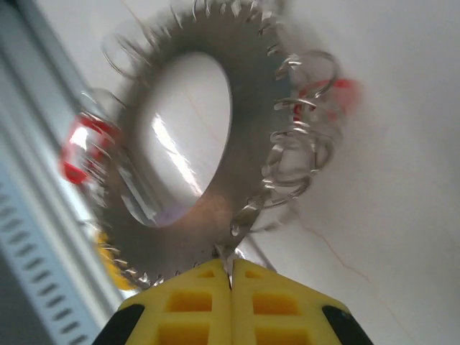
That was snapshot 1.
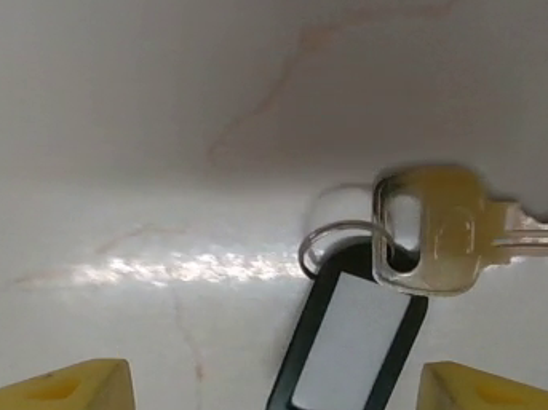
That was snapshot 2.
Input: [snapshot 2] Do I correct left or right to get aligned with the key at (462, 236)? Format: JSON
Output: {"value": "right"}
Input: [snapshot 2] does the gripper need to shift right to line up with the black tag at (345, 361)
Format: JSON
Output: {"value": true}
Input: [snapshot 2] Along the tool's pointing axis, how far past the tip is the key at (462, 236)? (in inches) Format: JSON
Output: {"value_in": 1}
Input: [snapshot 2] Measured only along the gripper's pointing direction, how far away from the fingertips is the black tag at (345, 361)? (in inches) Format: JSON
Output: {"value_in": 1}
